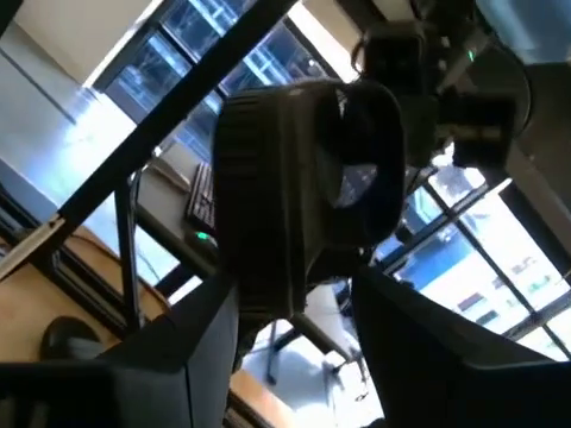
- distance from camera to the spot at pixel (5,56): 119.6 inches.
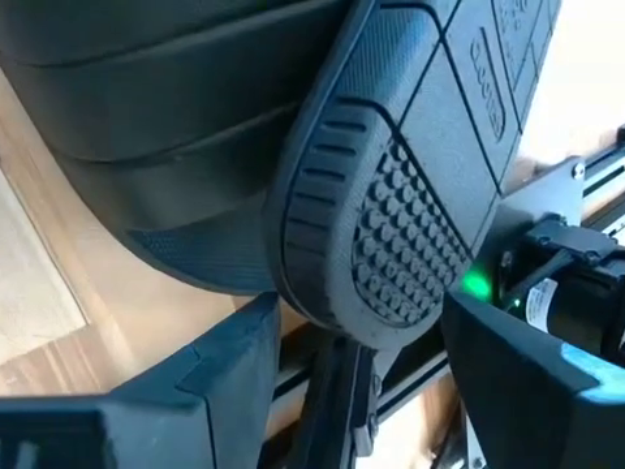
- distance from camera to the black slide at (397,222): 3.9 inches.
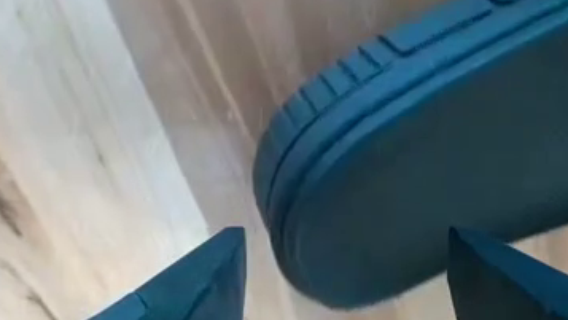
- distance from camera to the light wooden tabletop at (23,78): 5.4 inches.
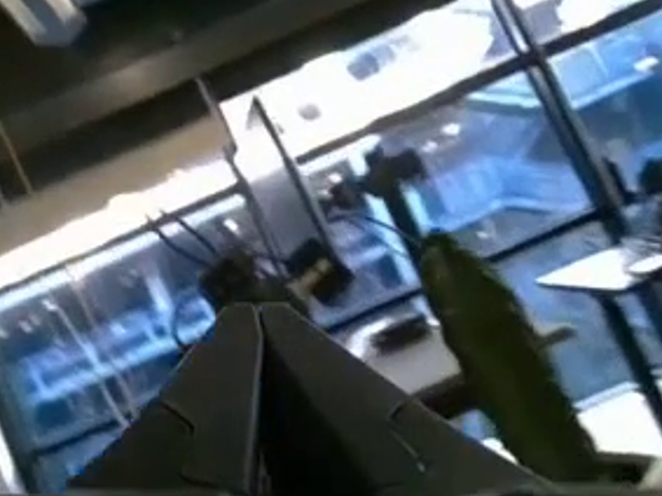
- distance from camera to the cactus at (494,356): 24.7 inches.
